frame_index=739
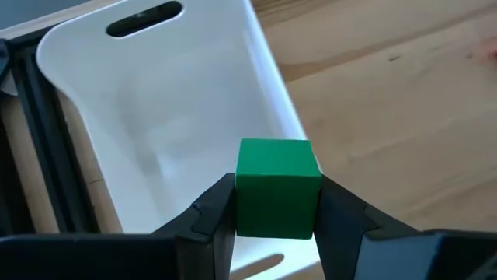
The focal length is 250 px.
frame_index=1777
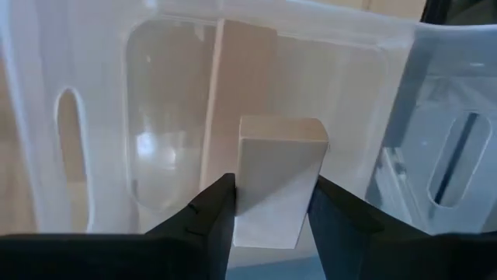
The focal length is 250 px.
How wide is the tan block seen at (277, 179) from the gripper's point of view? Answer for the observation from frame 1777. 2.9cm.
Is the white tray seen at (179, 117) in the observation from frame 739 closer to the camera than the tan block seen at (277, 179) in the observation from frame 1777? No.
